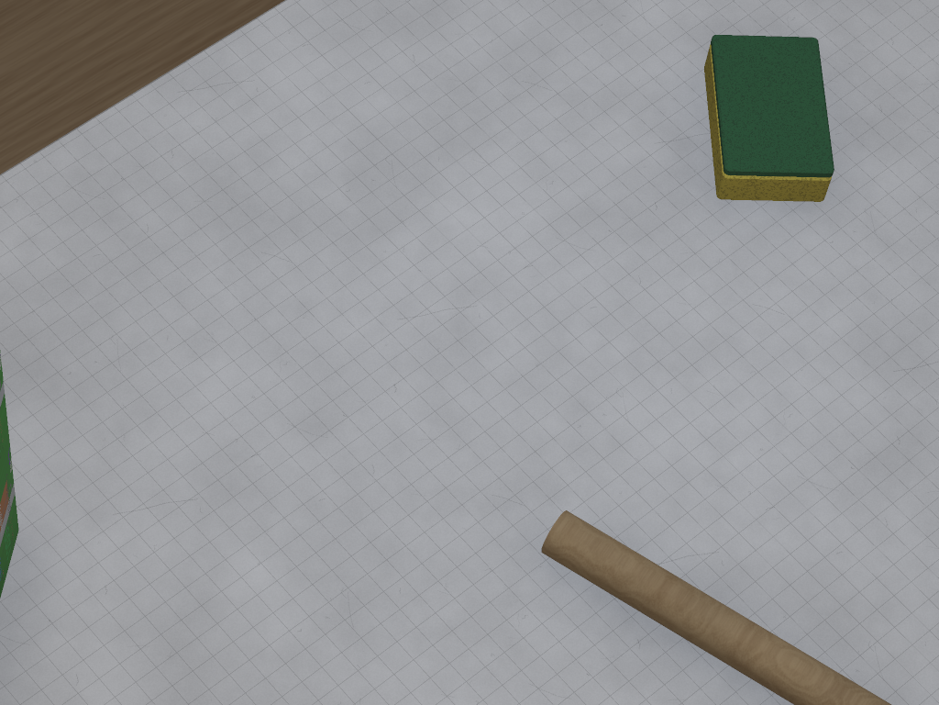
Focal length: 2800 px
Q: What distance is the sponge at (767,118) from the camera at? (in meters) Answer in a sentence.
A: That's 1.56 m.
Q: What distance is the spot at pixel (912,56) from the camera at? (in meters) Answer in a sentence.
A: That's 1.63 m.
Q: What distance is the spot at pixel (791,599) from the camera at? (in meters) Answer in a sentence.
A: That's 1.43 m.
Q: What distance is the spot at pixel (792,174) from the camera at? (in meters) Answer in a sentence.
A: That's 1.54 m.
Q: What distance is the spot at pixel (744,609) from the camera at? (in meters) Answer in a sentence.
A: That's 1.43 m.
